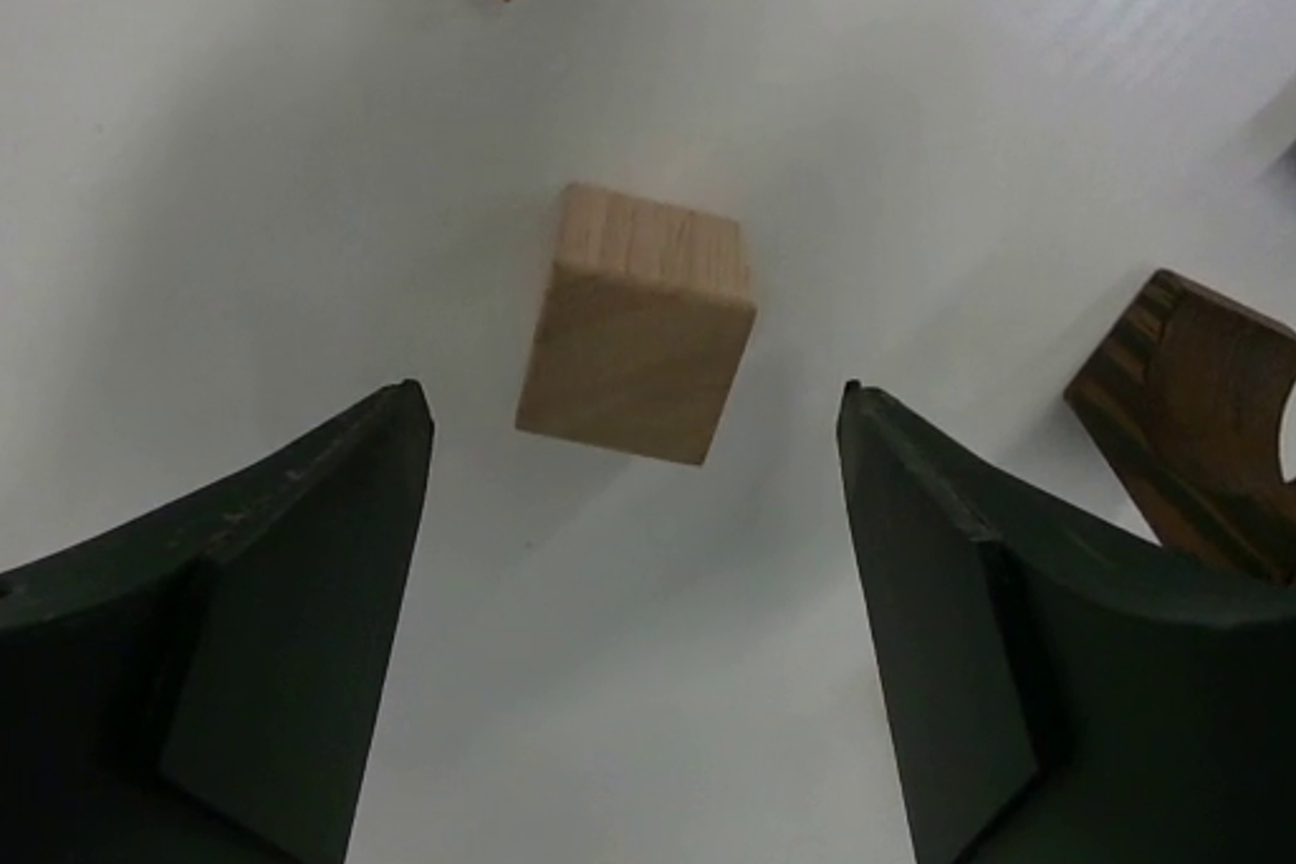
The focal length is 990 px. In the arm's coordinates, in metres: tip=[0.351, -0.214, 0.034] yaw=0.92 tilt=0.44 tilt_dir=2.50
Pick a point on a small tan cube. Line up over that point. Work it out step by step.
Small tan cube: pixel (637, 322)
Spot straight below the gripper: (629, 409)
Offset right in the image ≈ 0.002 m
Offset up in the image ≈ 0.015 m
Image right, in the arm's axes = (cos(yaw), sin(yaw)) = (cos(0.92), sin(0.92)) = (0.606, 0.796)
Image up, in the arm's axes = (-sin(yaw), cos(yaw)) = (-0.796, 0.606)
Move = offset right * image right + offset up * image up = 0.002 * (0.606, 0.796) + 0.015 * (-0.796, 0.606) = (-0.011, 0.011) m
New position = tip + move = (0.351, -0.214) + (-0.011, 0.011) = (0.340, -0.203) m
Distance to move = sqrt((-0.011)^2 + 0.011^2) = 0.016 m
Lined up before the move (within 0.02 m)? 0.016 < 0.02, so yes
